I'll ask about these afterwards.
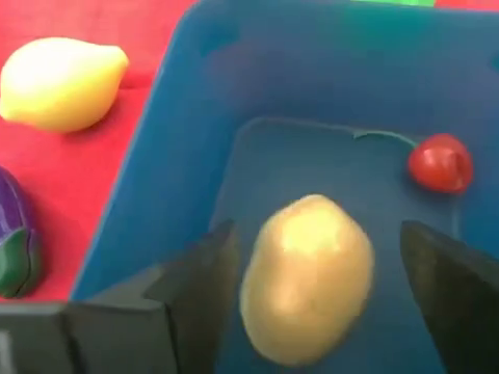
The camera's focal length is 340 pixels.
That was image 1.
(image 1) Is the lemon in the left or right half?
Left

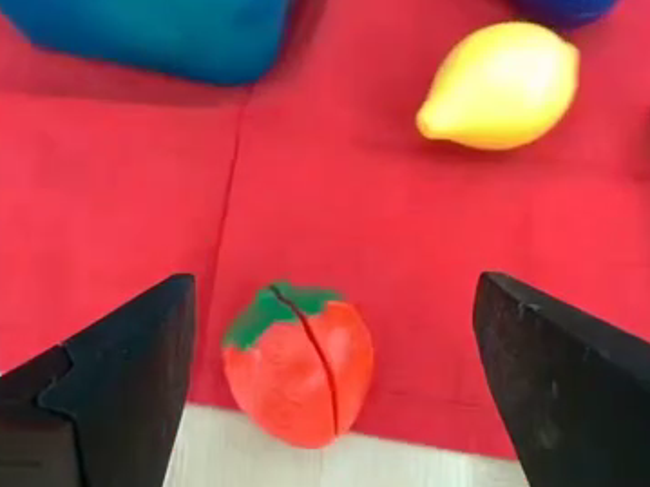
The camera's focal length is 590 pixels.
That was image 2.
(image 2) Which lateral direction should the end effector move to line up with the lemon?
Right

